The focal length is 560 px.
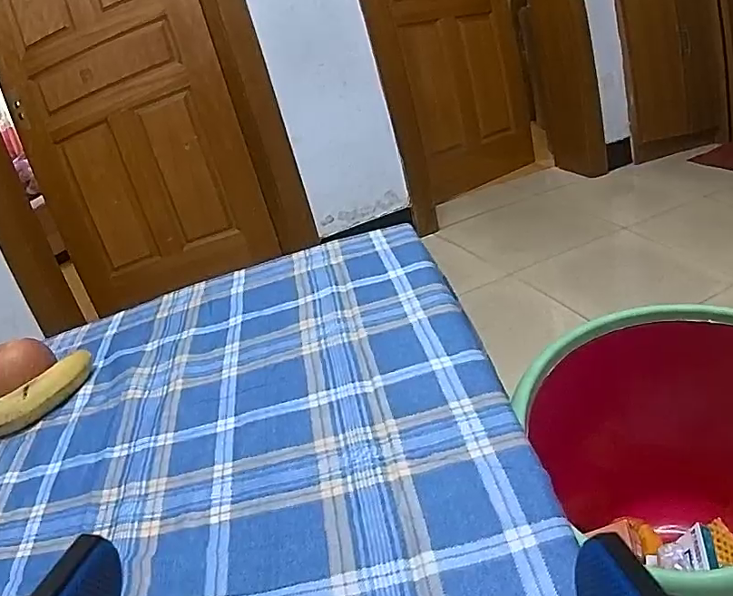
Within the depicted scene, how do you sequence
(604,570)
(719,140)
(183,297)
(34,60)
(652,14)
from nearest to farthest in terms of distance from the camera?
(604,570) < (183,297) < (34,60) < (652,14) < (719,140)

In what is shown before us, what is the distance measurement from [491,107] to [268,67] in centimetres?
114.1

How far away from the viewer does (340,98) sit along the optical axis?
1.759m

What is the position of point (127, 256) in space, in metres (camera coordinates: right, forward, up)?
(-0.910, 1.996, 0.181)

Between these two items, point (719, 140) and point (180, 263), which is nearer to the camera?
point (180, 263)

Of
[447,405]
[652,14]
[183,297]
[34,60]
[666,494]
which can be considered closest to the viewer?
[447,405]

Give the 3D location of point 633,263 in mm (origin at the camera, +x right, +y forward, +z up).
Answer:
(808, 1554, 126)

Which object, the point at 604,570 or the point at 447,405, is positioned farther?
the point at 447,405

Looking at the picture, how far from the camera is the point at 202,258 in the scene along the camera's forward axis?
80.57 inches

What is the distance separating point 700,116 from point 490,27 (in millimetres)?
1177

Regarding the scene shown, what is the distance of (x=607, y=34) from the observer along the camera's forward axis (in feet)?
6.759

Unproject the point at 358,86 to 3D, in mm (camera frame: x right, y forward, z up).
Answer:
(-21, 1769, 710)

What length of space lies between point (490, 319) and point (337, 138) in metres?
0.803

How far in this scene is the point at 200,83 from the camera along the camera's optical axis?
177.1 cm

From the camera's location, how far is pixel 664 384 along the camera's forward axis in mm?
418

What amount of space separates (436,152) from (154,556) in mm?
2176

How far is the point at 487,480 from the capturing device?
273mm

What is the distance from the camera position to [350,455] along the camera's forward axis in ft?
1.029

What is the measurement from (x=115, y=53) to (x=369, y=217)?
1089mm

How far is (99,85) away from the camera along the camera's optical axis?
5.616ft

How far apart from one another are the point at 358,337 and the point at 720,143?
2.889 m

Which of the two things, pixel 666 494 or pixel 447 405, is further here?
pixel 666 494

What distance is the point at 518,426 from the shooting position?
305mm
